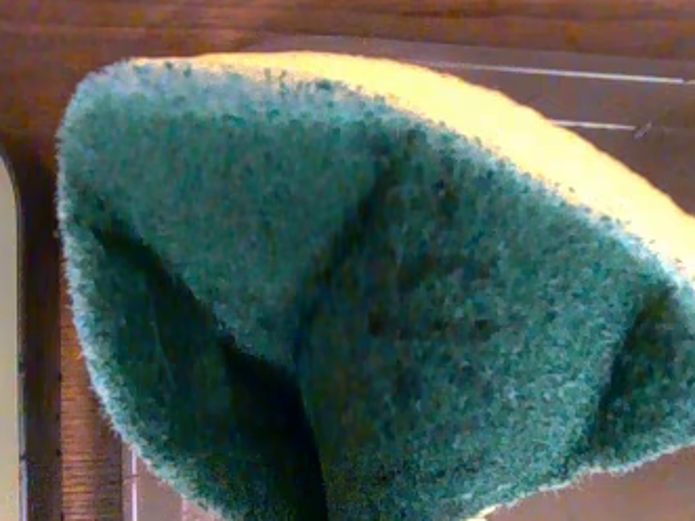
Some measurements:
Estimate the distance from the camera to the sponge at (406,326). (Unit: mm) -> ~66 mm
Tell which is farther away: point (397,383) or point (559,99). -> point (559,99)
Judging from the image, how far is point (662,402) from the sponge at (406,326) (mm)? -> ~26 mm
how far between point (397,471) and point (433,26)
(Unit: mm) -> ~142 mm
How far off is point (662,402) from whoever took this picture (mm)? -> ~64 mm
